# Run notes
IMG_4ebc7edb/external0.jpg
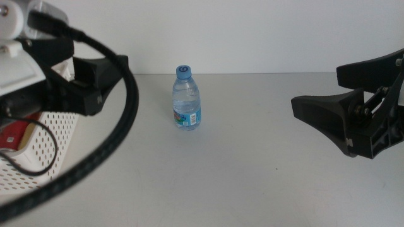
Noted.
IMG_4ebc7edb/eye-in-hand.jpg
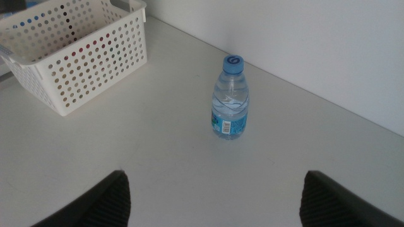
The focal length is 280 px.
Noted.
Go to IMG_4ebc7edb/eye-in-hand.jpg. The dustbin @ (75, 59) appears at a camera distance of fifty-three centimetres.
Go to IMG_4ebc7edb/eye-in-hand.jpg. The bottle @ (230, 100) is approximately six centimetres in width.
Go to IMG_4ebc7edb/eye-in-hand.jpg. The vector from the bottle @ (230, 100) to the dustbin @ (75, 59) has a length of thirty centimetres.
